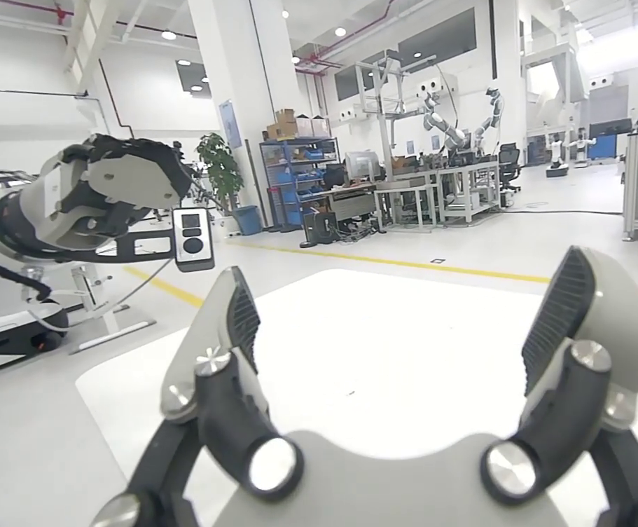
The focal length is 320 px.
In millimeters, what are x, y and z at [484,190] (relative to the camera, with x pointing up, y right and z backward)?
(1059, 2415, -4069)

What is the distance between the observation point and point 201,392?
88 mm

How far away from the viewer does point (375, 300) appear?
0.69 m

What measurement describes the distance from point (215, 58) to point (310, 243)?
2.81m

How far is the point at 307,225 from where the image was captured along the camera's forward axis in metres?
4.39

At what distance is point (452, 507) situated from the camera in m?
0.05

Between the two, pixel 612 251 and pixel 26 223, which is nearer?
pixel 26 223

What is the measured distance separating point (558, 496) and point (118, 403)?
56.1 cm

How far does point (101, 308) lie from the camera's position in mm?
2848

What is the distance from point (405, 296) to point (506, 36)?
7070 mm

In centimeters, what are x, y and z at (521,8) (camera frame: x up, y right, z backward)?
(490.9, 382.6, -496.6)

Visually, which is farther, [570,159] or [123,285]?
[570,159]

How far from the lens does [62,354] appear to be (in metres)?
2.62

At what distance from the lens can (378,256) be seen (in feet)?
10.88

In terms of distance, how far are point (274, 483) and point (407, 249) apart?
3.42 meters

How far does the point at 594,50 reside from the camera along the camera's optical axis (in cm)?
472.1

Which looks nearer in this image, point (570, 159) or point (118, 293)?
point (118, 293)

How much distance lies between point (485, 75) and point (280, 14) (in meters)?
3.92

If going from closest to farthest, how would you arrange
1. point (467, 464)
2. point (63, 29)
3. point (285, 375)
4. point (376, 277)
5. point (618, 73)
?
1. point (467, 464)
2. point (285, 375)
3. point (376, 277)
4. point (618, 73)
5. point (63, 29)

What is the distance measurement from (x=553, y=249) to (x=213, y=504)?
3.05 m

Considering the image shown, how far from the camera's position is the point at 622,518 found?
0.166 feet

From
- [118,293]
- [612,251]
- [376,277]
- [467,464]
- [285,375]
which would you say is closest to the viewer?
[467,464]

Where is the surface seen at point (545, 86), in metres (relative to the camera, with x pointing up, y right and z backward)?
(3.488, 4.412, -5.058)
